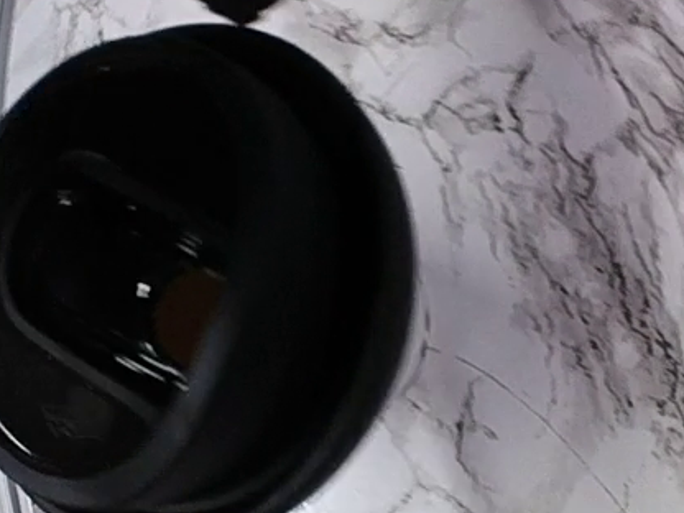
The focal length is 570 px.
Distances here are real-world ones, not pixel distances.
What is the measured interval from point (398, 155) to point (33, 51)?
0.223 meters

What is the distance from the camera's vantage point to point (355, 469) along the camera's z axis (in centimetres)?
17.8

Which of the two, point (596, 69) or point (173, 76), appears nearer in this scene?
point (173, 76)

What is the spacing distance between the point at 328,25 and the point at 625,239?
0.138m

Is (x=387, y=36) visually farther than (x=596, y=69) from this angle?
Yes

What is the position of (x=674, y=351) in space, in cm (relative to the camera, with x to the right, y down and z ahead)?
(10.4, 2.8, 15.4)

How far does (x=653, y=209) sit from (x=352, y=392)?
13.4cm

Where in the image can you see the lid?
(178, 275)

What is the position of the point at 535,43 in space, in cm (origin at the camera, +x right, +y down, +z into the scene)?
(6.9, -7.7, 18.7)

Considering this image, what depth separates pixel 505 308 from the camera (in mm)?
174

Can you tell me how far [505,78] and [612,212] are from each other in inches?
2.37

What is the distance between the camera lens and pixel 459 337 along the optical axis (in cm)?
17.6

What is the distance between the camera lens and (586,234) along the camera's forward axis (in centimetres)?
17.0

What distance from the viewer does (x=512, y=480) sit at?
0.532 ft

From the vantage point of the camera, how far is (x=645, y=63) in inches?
6.83

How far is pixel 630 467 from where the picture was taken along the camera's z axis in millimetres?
152

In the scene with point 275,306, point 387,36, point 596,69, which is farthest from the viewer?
point 387,36

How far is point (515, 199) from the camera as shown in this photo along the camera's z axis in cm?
17.9
